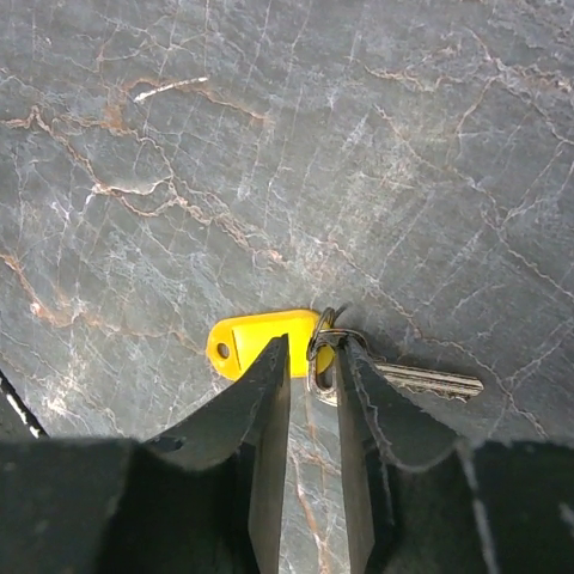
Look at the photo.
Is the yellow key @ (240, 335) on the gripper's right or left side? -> left
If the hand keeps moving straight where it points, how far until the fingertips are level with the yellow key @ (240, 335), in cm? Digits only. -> 1.6
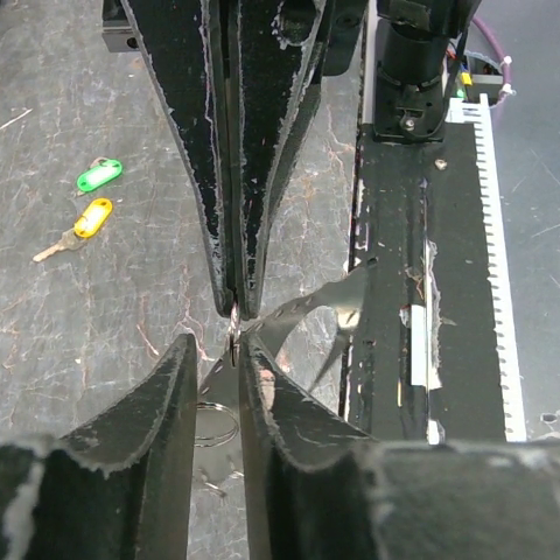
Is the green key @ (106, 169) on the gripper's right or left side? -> left
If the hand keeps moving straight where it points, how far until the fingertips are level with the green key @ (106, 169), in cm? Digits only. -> 33.7
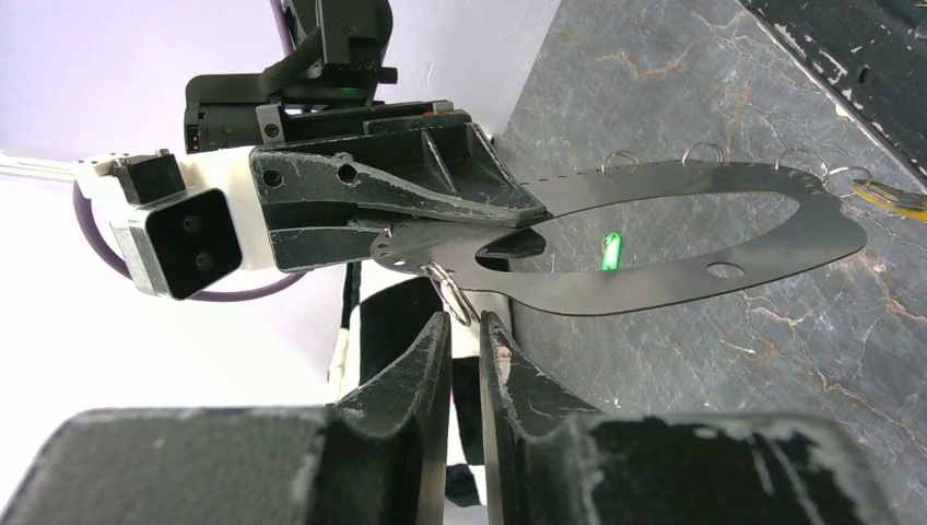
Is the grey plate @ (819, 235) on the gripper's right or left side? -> right
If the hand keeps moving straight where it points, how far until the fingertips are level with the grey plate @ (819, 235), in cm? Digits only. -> 1.7
